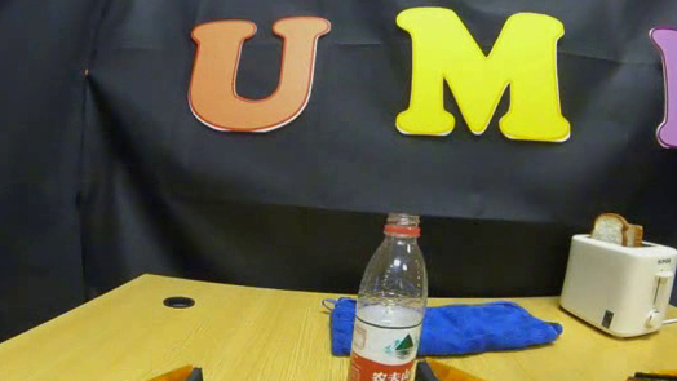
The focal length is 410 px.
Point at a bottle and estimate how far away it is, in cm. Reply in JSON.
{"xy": [395, 275], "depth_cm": 31.3}
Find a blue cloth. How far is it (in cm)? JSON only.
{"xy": [464, 327], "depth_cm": 51.3}
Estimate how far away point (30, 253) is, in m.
0.683
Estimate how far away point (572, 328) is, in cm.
52.8
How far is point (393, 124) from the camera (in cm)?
75.5
